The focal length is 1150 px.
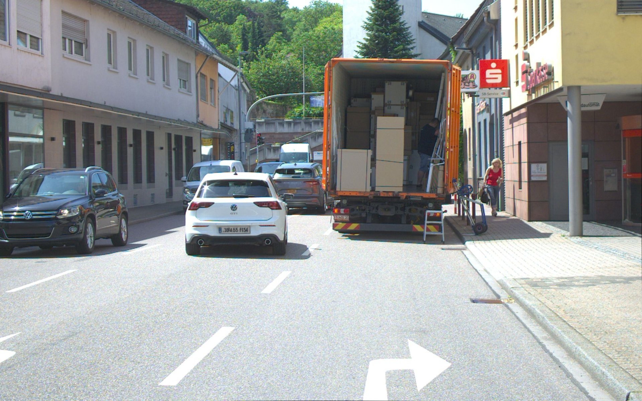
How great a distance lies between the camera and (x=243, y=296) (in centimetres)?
1382

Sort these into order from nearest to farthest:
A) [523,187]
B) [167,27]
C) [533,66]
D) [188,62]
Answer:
[533,66] < [523,187] < [167,27] < [188,62]

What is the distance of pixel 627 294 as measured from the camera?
13359 mm

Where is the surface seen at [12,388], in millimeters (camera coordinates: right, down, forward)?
(-2164, 1349, 8100)

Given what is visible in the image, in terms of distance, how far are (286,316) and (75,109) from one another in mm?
23329

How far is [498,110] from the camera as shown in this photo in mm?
38860

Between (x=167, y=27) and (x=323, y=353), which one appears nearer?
(x=323, y=353)

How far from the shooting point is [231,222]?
1910 cm

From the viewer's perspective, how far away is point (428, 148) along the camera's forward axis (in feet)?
96.0

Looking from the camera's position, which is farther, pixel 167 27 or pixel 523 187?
pixel 167 27

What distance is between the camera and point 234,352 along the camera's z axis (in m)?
9.72

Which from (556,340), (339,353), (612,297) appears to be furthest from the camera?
(612,297)

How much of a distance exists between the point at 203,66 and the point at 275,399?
44.6 metres

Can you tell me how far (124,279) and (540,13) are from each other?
15.8 meters

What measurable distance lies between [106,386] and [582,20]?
57.1ft

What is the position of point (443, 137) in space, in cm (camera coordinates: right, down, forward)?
(294, -138, 2689)

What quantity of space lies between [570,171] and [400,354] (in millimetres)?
20614

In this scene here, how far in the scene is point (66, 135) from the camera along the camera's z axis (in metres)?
33.5

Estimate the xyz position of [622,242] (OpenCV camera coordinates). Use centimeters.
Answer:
(582, 88, 2199)

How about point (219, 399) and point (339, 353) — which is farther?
point (339, 353)

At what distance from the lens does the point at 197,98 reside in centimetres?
5001

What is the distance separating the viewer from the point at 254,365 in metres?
9.23

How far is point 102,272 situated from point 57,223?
420 centimetres
